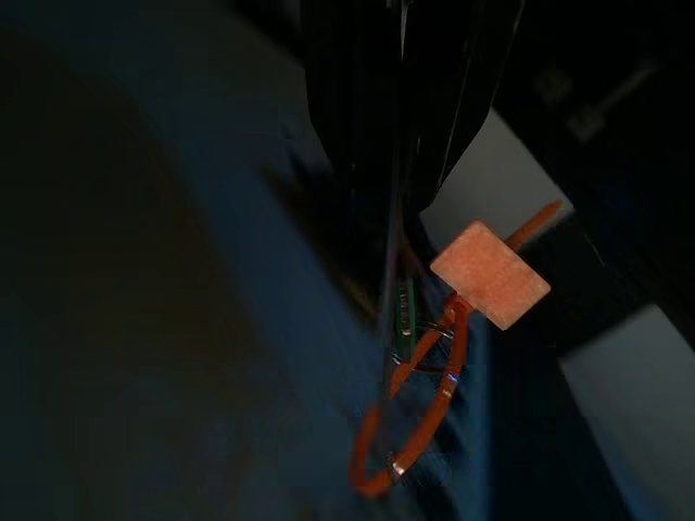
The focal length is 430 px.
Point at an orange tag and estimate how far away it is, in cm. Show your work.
Position in the image: (488, 272)
Edges: (451, 241), (527, 311)
Size in the image = sqrt((527 - 451)^2 + (311 - 241)^2) = 103 px
Actual size: about 4.5 cm
Depth = focal length * actual size / size in the image = 430 * 4.5 / 103 = 18.8 cm
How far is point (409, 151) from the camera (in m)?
0.077
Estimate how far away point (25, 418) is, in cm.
8.2
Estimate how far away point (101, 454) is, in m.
0.087
